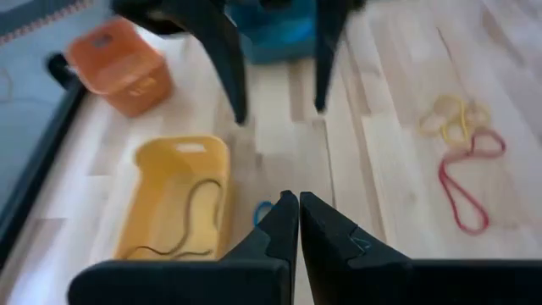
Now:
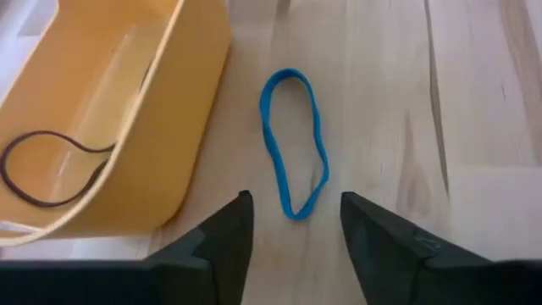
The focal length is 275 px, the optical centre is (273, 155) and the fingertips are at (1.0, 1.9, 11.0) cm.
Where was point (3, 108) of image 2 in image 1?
[122, 238]
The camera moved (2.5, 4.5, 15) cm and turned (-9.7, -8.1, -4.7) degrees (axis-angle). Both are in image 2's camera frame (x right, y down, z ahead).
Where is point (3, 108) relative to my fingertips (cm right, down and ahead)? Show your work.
Same point in image 1: (122, 238)
Lens distortion: small
Corrected for the turn = (122, 238) rotated by (9.7, 8.1, 4.7) degrees = (169, 176)
Parallax in x = 169 − 3 = 166 px
Pixels from centre = 169 − 273 = -104 px
Depth = (focal length × move right − pixels from centre × move ahead) ÷ parallax = (275 × 2.5 − (-104) × 15) ÷ 166 = (687.5 − (-1560)) ÷ 166 = 2247.5 ÷ 166 = 13.5 cm
Right of the camera = (x − centre x) × depth ÷ focal length = (3 − 273) × 13.5 ÷ 275 = -13.3 cm
Down from the camera = (y − centre y) × depth ÷ focal length = (108 − 155) × 13.5 ÷ 275 = -2.3 cm
From the fingertips = (right, down, depth) − fingertips = (-13.3, -2.3, 13.5) − (1.0, 1.9, 11.0) = (-14.3, -4.2, 2.5) cm
Between the fingers? no
